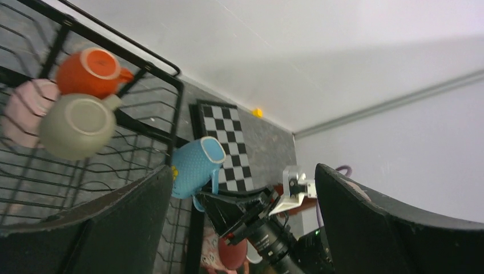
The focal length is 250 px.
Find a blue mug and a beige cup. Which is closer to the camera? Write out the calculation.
Blue mug: pixel (198, 158), depth ≈ 39.3 cm
Beige cup: pixel (77, 124), depth ≈ 23.9 cm
Compare the depths: 23.9 < 39.3
Closer to the camera: beige cup
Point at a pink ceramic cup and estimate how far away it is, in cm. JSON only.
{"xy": [29, 105], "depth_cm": 30.8}
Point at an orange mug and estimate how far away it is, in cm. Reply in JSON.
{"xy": [91, 73], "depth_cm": 26.3}
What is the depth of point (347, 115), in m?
0.959
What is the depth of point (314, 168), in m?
1.008
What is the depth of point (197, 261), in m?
0.501
